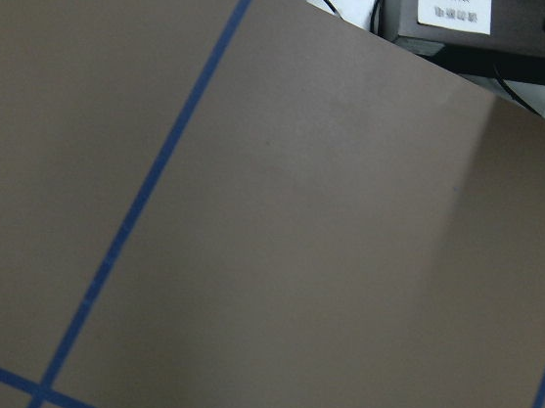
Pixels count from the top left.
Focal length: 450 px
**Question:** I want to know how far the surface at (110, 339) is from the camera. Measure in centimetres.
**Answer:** 36.9

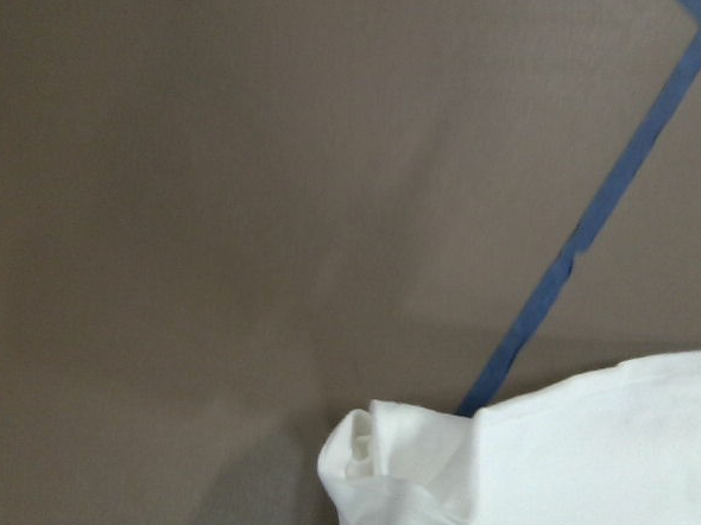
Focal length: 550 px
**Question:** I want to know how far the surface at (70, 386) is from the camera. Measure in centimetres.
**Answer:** 16.1

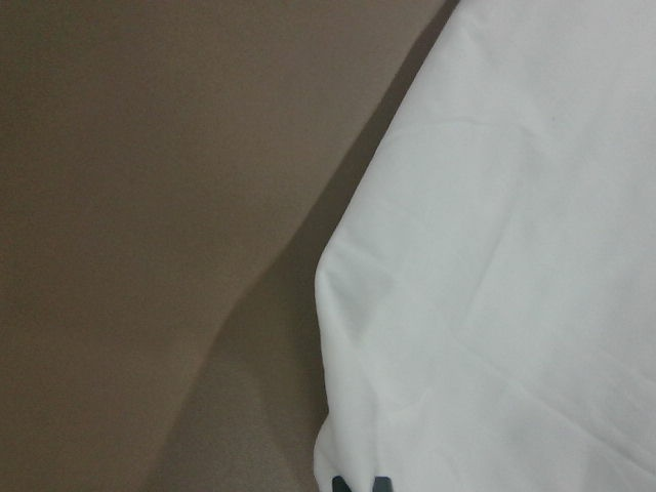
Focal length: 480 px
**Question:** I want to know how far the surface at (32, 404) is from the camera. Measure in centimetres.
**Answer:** 18.2

